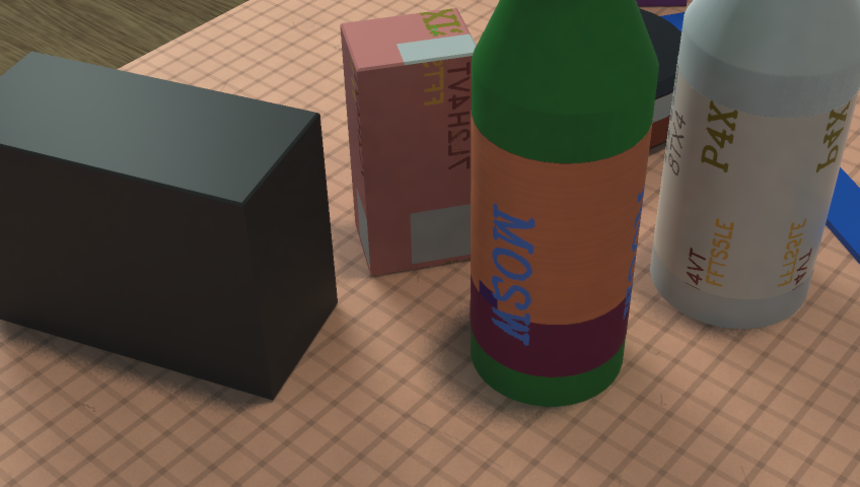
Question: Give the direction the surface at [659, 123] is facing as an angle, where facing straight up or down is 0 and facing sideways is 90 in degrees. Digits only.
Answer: 90

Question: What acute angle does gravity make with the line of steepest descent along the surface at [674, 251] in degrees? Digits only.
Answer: 0

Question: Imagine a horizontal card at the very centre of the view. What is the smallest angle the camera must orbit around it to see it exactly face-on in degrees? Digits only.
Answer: 50

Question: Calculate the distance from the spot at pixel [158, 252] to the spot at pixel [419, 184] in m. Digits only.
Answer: 0.10

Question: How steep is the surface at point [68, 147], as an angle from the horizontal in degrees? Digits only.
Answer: 0

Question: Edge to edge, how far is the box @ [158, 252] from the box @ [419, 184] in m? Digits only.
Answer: 0.02

